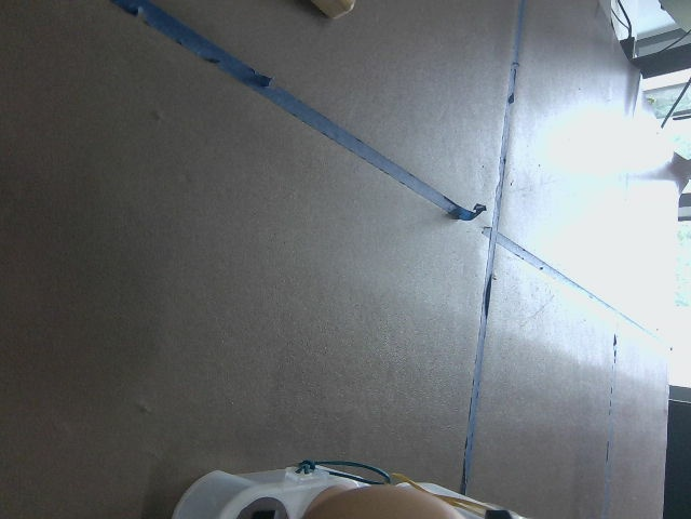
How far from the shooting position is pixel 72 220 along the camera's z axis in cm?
19.3

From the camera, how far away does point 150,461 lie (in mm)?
214

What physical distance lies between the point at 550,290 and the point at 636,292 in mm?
381

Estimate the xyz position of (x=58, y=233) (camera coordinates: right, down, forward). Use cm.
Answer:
(-10.8, -1.1, 18.9)

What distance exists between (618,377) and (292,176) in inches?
26.76

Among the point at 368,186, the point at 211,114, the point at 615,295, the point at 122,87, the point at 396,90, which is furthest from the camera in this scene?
the point at 615,295

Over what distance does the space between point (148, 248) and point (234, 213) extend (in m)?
0.048

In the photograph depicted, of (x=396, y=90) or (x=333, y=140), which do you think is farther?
(x=396, y=90)

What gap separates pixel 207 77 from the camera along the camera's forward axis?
0.777 ft

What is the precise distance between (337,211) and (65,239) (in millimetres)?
152

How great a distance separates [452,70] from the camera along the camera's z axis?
0.403 metres

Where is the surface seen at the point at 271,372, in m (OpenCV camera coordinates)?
(-0.039, 0.058, 0.263)

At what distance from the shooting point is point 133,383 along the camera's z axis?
209 millimetres

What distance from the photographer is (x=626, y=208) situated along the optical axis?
0.787 m

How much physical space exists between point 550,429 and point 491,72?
375 millimetres

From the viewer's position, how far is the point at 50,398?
0.610ft

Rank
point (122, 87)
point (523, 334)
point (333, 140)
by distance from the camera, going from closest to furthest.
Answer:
point (122, 87) → point (333, 140) → point (523, 334)

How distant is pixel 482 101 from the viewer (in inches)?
17.24

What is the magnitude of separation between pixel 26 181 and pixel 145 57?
0.240 ft

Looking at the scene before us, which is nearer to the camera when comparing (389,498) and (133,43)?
(389,498)

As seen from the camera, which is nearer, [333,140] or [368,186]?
[333,140]

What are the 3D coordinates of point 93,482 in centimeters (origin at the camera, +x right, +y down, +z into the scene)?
(-9.9, 8.7, 19.7)

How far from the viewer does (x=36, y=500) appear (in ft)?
0.597
